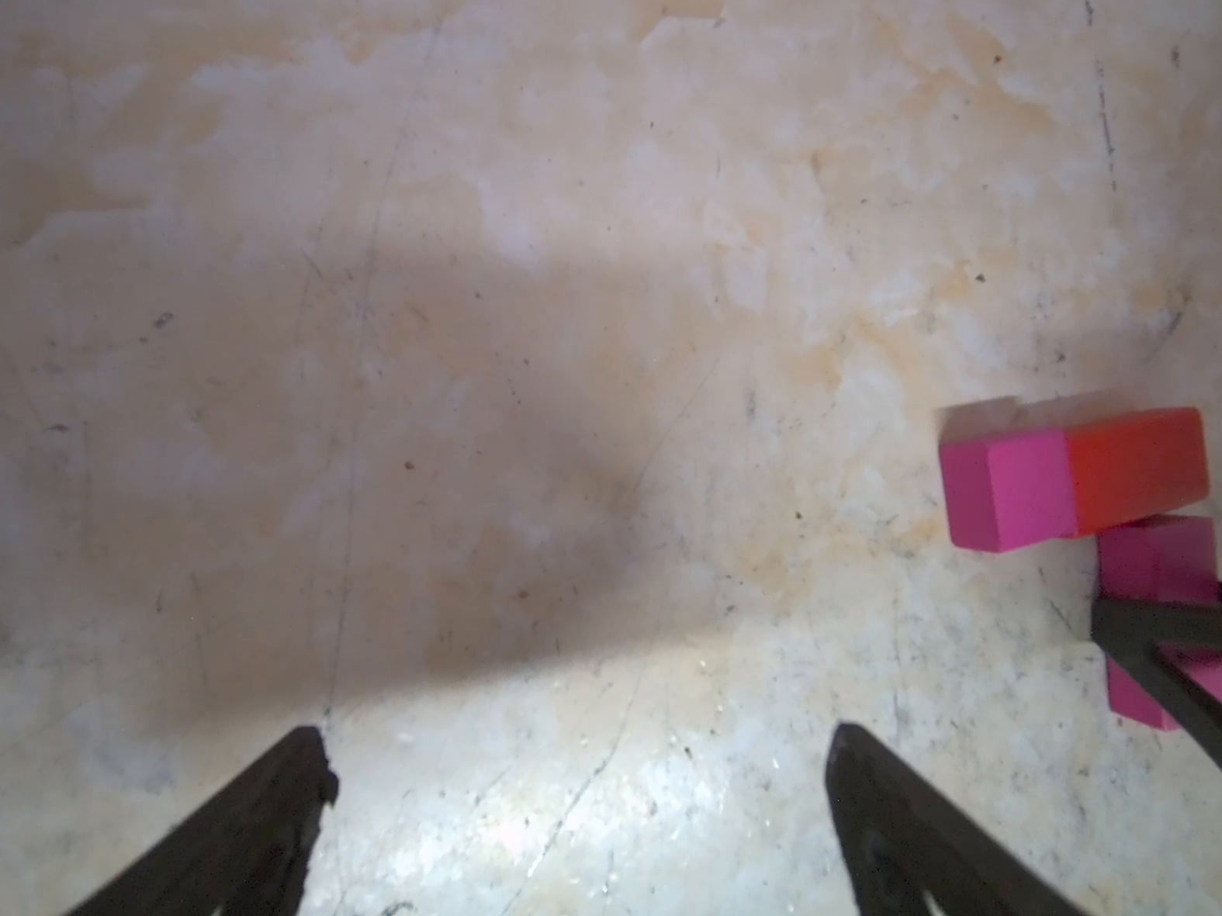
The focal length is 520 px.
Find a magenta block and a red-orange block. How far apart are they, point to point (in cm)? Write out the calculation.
Magenta block: at (1007, 477), depth ≈ 14.7 cm
Red-orange block: at (1136, 458), depth ≈ 15.9 cm
Offset in the image plane ≈ 5.0 cm
Depth offset = 15.9 - 14.7 = 1.2 cm
Total distance = √(offset in the image plane² + depth offset²) = √(5.0² + 1.2²) = 5.1 cm
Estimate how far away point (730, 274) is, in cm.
14.4
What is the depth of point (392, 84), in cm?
12.3
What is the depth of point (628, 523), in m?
0.136
